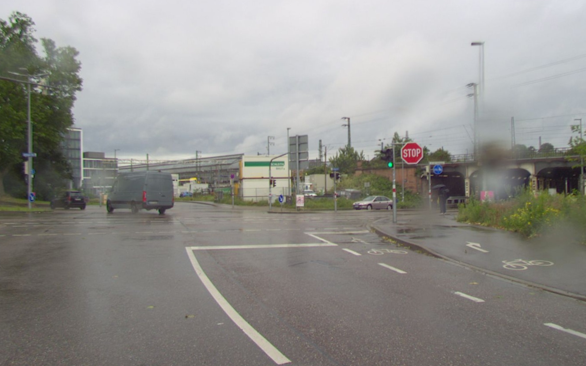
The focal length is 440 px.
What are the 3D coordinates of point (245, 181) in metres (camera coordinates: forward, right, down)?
(55.21, -5.81, -0.21)

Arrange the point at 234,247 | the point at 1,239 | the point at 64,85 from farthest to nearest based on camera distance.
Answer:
1. the point at 64,85
2. the point at 1,239
3. the point at 234,247

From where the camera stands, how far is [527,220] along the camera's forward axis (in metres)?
11.0

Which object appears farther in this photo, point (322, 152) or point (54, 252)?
point (322, 152)

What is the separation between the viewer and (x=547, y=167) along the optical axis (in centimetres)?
4838

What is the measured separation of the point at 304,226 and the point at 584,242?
30.9 ft

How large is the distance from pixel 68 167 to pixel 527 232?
59.6m

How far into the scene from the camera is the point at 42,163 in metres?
55.7

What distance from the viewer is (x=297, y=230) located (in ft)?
48.9

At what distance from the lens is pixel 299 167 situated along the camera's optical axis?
112ft

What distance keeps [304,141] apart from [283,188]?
22424 millimetres

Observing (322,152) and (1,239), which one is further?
(322,152)

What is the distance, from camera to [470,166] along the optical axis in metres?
54.1

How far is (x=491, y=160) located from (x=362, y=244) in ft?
154

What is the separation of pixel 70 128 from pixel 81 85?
5.31 m

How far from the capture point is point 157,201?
2643cm

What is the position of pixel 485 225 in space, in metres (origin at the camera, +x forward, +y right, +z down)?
(14.30, 6.38, 1.36)

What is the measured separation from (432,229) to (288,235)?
56.9 ft

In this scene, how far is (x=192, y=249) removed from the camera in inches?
409

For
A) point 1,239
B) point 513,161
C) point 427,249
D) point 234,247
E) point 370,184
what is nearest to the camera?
point 427,249

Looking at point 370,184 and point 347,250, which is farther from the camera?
point 370,184

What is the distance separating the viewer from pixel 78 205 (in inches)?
1443

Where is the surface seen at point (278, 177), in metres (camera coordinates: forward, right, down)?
(55.96, -1.77, -0.71)
